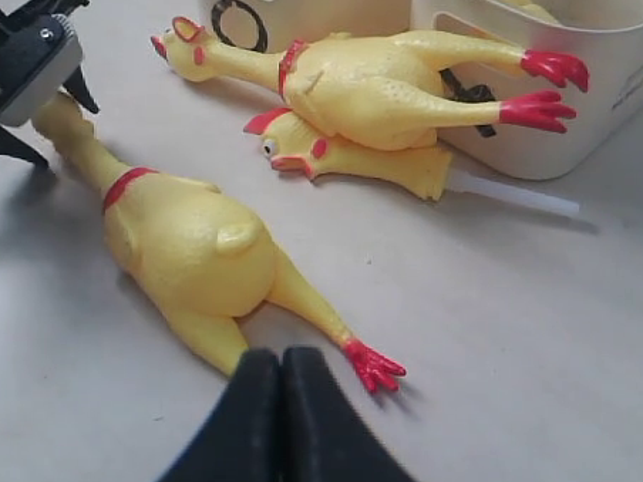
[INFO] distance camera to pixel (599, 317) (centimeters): 47.4
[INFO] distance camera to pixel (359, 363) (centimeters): 43.3
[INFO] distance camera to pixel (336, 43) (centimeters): 52.6
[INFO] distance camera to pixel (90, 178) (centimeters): 50.3
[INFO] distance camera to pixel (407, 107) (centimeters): 46.8
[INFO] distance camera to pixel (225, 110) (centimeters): 60.5
